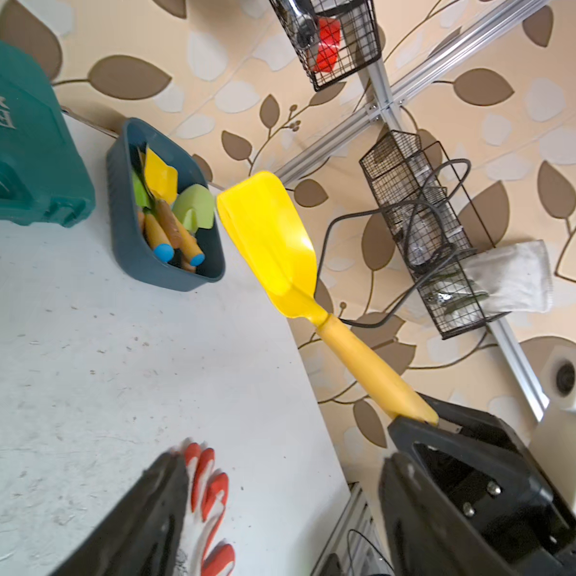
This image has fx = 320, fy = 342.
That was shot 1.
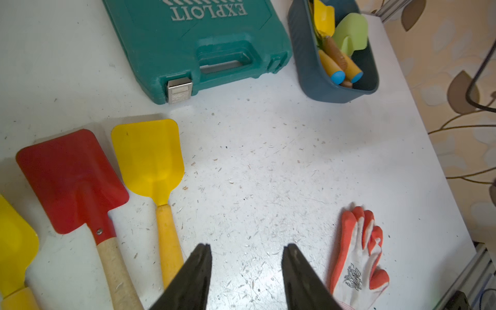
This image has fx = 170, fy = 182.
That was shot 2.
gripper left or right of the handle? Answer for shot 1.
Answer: Left
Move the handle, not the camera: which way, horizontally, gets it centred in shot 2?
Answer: Right
